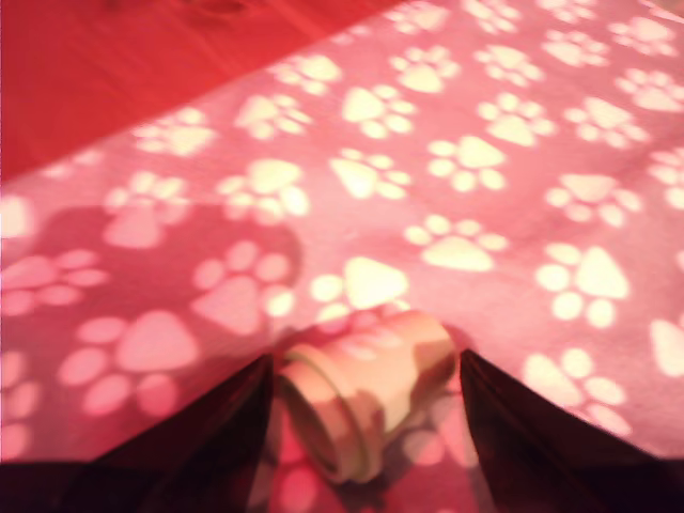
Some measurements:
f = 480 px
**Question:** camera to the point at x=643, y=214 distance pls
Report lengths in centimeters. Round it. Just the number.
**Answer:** 19

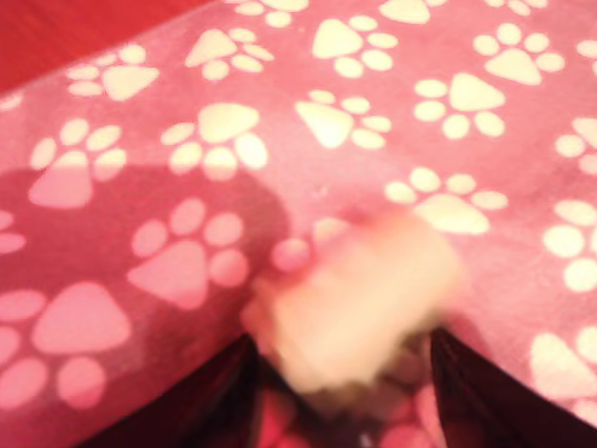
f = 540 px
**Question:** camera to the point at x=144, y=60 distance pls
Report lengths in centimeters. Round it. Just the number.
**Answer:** 20

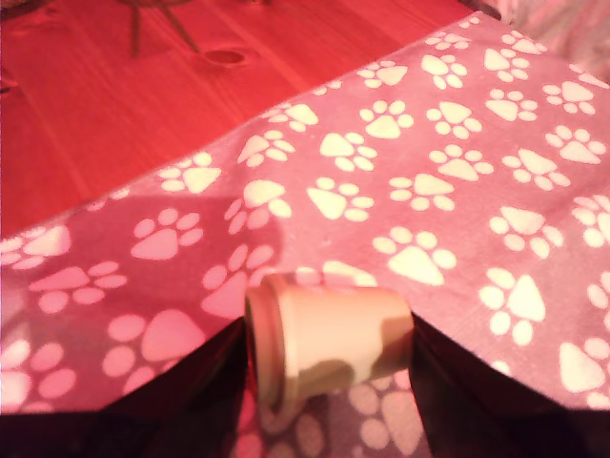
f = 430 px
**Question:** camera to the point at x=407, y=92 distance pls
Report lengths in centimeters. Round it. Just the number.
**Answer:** 27

